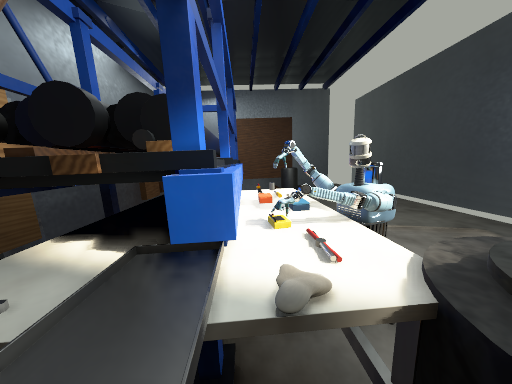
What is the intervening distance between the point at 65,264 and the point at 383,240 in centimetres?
136.8

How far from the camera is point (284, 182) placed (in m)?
6.344

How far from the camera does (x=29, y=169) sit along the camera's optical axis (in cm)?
73.6

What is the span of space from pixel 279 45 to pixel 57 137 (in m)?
5.521

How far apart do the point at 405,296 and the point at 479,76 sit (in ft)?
18.906

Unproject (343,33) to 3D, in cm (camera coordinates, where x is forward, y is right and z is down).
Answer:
(403.2, 196.1, -355.1)

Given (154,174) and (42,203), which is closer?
(154,174)

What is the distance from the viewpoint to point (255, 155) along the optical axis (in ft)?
24.124

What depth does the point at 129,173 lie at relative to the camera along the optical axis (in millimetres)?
797

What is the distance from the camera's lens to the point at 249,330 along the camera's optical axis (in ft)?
1.462

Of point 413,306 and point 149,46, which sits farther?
point 149,46

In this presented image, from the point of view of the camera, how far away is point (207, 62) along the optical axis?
3.842 feet

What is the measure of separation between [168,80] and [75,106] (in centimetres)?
76.4

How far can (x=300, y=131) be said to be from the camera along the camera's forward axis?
745.8 centimetres

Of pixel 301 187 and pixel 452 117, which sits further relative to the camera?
pixel 452 117

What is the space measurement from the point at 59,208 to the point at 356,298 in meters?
4.259

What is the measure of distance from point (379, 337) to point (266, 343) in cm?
76.2

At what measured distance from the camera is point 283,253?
0.748 m

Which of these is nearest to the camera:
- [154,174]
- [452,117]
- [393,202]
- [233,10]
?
[154,174]

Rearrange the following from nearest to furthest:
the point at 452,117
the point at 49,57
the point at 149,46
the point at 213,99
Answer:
the point at 49,57 < the point at 452,117 < the point at 149,46 < the point at 213,99

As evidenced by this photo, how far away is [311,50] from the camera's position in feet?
16.782

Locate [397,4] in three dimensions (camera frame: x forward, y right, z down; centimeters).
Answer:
(368.1, 289.5, -383.6)

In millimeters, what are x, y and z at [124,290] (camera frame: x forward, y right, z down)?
(552, -404, 302)
